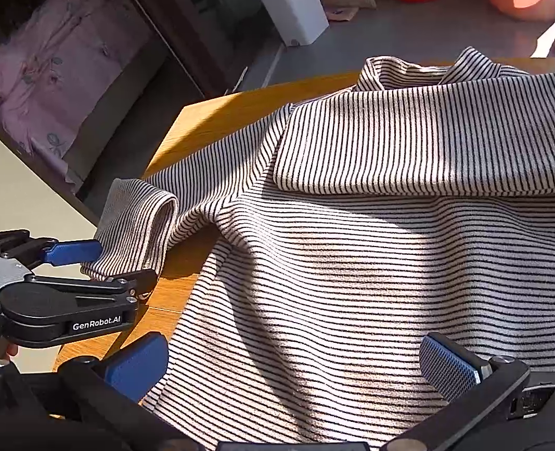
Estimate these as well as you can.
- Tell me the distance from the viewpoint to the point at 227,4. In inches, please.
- Around 69.7 in
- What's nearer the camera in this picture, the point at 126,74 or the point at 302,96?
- The point at 302,96
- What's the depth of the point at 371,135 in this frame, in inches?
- Around 10.7 in
